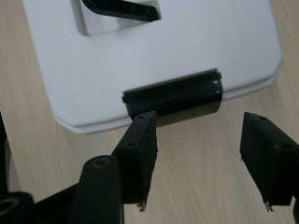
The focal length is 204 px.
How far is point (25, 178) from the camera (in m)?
0.273
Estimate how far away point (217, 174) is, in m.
0.288
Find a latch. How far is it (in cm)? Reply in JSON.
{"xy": [172, 98], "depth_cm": 14.2}
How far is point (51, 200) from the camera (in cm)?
6.1
